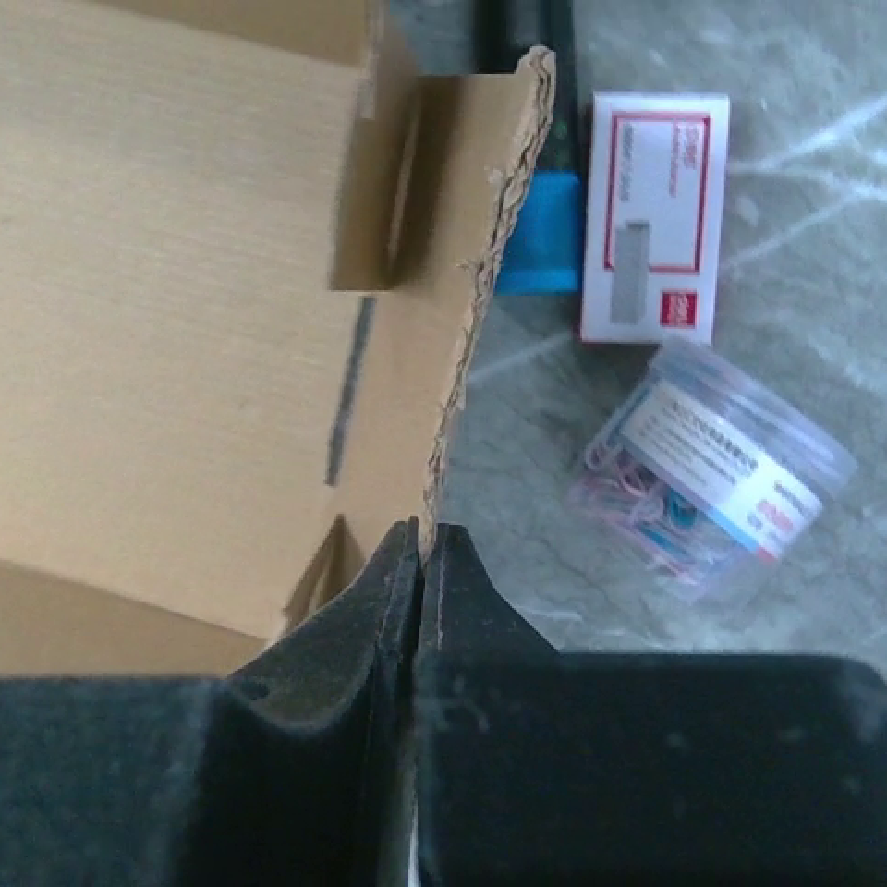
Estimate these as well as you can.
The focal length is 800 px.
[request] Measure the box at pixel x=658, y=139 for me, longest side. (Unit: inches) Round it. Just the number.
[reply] 3
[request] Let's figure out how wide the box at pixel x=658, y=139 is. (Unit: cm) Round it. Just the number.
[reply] 4
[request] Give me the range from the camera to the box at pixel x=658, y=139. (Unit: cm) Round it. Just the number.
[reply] 22
